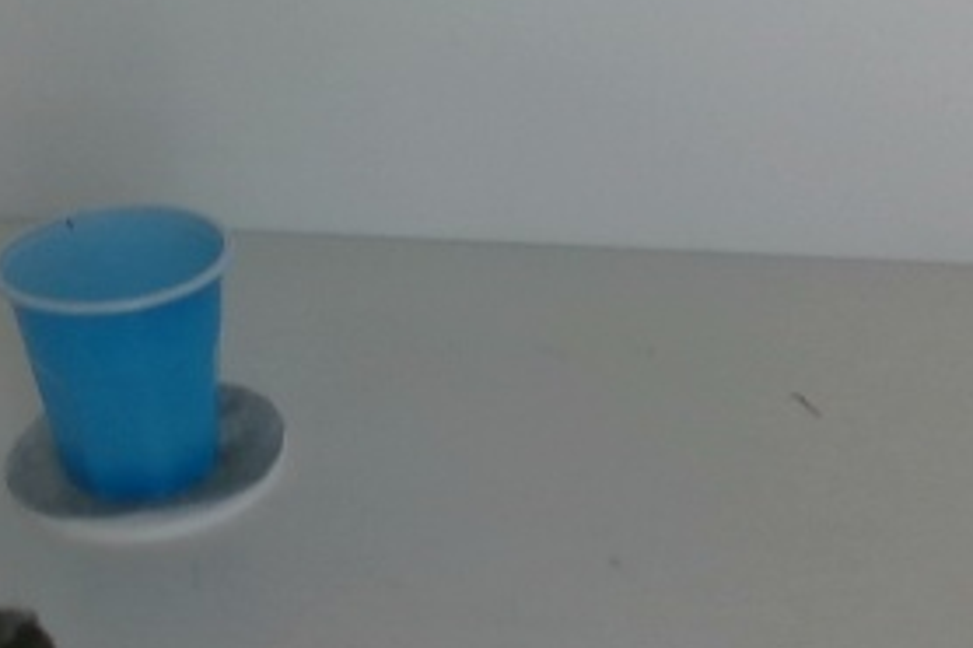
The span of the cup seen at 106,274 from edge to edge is 5.5 centimetres.
